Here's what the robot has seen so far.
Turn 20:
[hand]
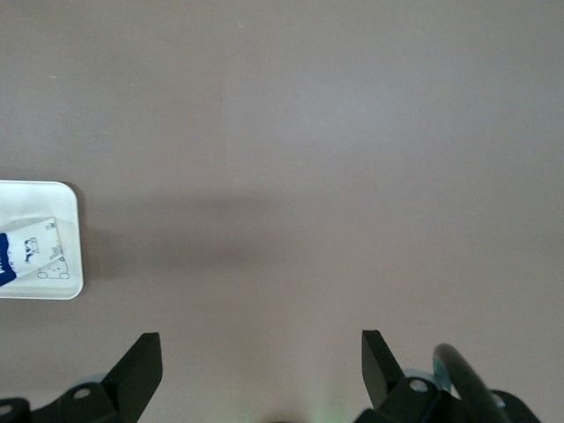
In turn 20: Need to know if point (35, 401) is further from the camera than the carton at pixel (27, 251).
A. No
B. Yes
B
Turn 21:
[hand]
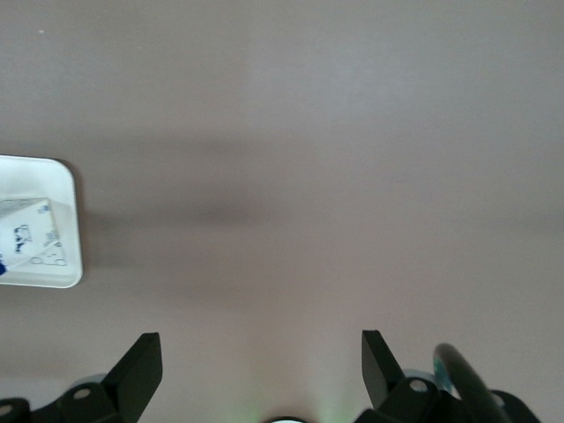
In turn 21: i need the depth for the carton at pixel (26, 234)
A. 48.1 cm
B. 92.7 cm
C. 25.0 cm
A
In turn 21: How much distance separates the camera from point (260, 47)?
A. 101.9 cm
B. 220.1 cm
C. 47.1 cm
C
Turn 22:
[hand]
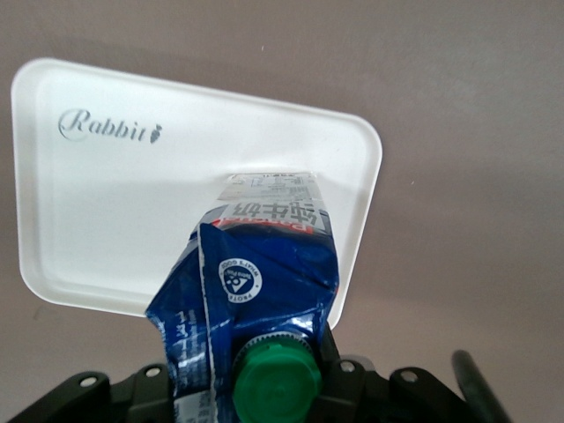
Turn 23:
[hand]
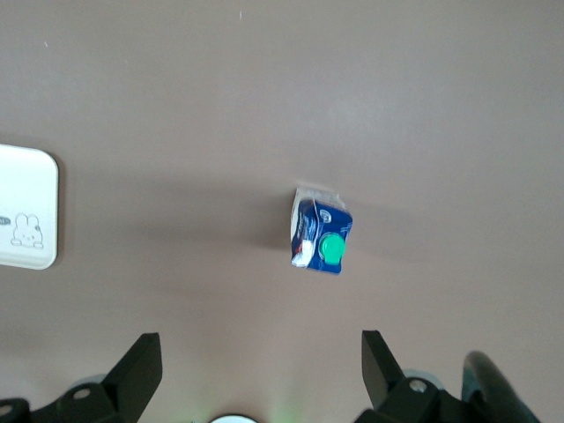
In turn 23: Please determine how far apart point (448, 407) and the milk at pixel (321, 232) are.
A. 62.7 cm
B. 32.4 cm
B
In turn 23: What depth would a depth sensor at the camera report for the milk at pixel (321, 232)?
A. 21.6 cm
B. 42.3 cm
B
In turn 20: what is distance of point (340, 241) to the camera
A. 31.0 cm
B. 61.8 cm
B
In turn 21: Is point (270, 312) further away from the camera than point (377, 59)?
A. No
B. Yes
B
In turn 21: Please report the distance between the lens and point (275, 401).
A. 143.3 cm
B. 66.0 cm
B
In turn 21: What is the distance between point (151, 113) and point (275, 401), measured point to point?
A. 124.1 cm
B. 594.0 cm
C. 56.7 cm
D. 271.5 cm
C
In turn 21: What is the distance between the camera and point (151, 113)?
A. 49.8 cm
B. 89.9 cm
A
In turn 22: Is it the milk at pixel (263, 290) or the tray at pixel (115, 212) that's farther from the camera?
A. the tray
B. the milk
A
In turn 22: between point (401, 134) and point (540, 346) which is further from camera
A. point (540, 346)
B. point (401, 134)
A
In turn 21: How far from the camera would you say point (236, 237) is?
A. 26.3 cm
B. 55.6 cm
B
